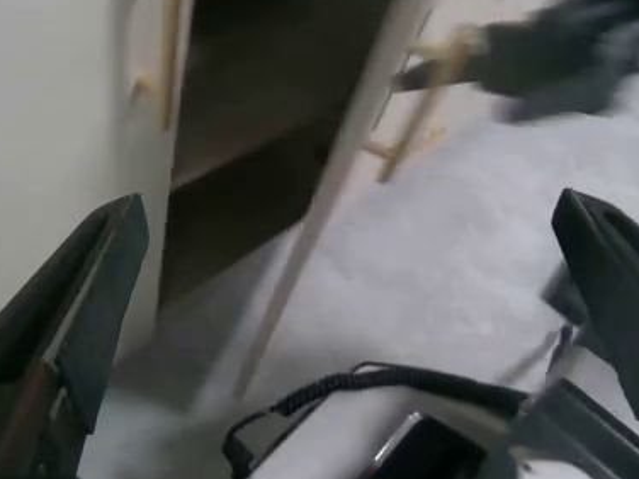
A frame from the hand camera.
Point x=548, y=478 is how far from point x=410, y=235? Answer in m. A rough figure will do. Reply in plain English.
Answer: Going straight from point x=410, y=235 to point x=548, y=478 covers 0.66 metres.
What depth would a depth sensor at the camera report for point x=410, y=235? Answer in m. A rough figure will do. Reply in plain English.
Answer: The estimated depth of point x=410, y=235 from the camera is 1.12 metres.
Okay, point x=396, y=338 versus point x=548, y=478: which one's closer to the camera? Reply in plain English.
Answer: Of point x=396, y=338 and point x=548, y=478, the one in front from the camera's view is point x=548, y=478.
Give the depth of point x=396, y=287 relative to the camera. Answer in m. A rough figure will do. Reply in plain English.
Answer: Seen from the camera, point x=396, y=287 lies at a depth of 1.04 metres.
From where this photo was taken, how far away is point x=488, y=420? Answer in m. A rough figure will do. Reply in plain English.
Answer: The picture puts point x=488, y=420 at a depth of 0.75 metres.
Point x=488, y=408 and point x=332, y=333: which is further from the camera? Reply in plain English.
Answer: Measured from the camera, the farther of point x=488, y=408 and point x=332, y=333 is point x=332, y=333.
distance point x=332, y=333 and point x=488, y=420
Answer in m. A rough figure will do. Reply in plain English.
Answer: In the real scene, point x=332, y=333 and point x=488, y=420 are separated by 0.29 metres, point to point.
